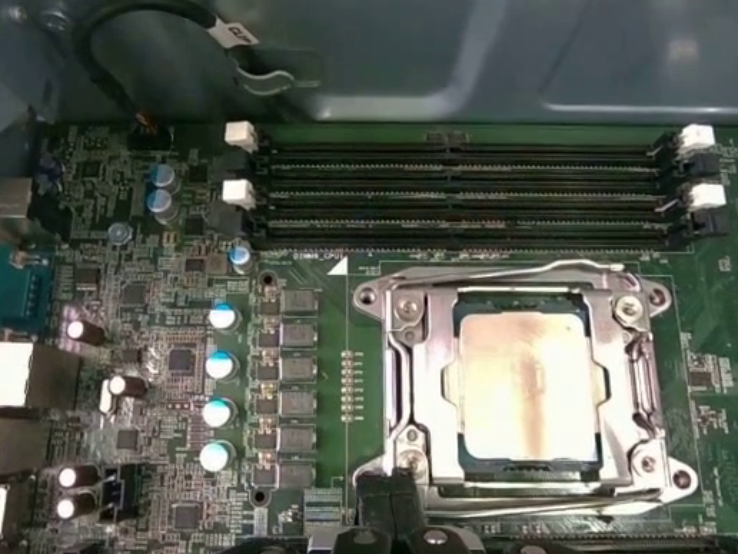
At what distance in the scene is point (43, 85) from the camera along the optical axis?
149 millimetres

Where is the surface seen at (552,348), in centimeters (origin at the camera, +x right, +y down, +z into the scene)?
(5.5, 2.2, 17.3)

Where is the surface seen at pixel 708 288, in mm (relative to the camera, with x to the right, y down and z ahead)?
(111, 4, 188)

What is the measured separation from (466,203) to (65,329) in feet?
0.444

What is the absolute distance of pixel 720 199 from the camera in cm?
17.7

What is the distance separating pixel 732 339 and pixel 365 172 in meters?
0.131

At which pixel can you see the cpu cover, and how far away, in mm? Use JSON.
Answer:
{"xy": [421, 357], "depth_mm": 173}

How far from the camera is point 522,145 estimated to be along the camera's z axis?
19.4cm

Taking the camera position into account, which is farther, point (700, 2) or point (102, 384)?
point (102, 384)

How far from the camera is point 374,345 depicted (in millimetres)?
178

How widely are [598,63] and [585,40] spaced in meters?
0.013

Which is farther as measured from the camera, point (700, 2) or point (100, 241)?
point (100, 241)

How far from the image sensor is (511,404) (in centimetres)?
16.8

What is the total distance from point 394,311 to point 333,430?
0.132 ft

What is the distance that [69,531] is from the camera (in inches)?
6.30

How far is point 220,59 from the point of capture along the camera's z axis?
0.547 ft

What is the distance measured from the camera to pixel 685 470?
0.562 ft
